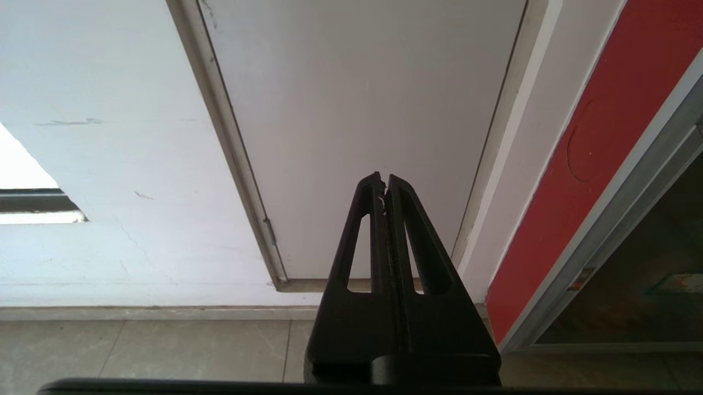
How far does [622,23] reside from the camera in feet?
1.706

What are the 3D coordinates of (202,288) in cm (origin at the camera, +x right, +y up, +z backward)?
(-47.8, -28.7, -114.0)

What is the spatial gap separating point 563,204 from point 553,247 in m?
0.096

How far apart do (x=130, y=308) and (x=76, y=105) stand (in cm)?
86.9

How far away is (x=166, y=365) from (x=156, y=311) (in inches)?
7.32

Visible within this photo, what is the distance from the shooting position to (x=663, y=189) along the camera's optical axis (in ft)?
1.735

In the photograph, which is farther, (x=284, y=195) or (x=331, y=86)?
(x=284, y=195)

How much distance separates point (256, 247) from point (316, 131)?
0.409 metres

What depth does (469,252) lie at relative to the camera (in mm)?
989

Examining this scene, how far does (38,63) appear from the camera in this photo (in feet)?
1.948

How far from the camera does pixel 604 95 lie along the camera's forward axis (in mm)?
560

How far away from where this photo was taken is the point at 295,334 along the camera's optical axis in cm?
123.1

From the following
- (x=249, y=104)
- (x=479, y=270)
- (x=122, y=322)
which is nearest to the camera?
(x=249, y=104)

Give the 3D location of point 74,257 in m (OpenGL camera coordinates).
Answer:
(-0.800, -0.169, -1.022)

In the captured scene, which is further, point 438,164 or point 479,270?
point 479,270

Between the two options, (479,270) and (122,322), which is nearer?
(479,270)

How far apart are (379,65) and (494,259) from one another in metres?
0.653

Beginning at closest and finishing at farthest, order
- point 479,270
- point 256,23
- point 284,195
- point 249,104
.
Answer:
point 256,23, point 249,104, point 284,195, point 479,270

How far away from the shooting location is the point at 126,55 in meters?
0.581

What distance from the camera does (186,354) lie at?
1.199m

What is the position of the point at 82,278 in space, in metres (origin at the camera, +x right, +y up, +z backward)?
(-0.852, -0.254, -1.117)

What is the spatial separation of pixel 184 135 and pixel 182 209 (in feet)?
0.770

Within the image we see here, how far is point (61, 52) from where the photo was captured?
579 mm
